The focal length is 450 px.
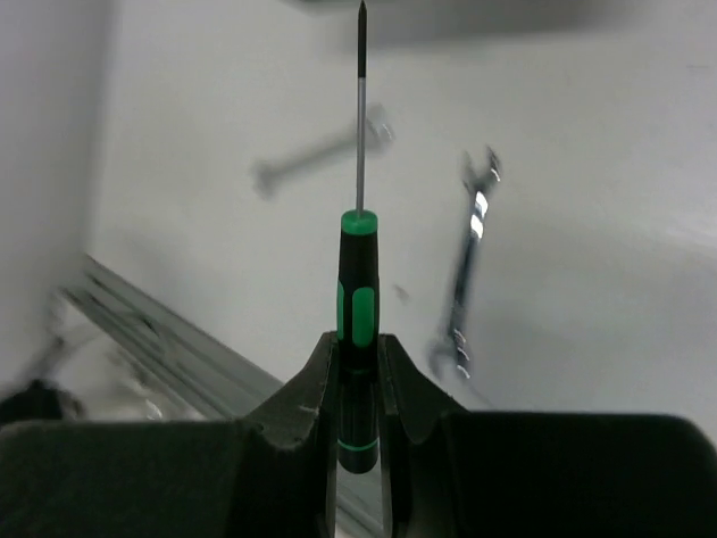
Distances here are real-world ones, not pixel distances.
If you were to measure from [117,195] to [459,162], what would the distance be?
509 mm

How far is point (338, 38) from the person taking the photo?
0.362 metres

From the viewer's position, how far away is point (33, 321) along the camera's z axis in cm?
72.4

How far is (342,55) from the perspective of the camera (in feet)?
1.176

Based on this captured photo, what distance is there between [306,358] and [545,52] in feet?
0.921

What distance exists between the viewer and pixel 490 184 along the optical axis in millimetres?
278

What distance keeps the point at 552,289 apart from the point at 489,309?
1.60 inches

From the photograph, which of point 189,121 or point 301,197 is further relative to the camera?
point 189,121

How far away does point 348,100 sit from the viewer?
1.161 ft

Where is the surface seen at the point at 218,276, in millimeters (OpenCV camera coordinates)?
(-143, 8, 459)

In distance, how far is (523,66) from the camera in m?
0.267

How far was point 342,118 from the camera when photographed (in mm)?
357

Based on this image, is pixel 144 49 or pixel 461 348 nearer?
pixel 461 348

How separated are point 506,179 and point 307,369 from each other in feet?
0.687

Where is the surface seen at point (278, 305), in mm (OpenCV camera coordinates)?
(-71, 33, 401)

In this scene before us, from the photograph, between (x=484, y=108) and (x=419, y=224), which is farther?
(x=419, y=224)

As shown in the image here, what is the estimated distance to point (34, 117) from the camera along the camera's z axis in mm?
663
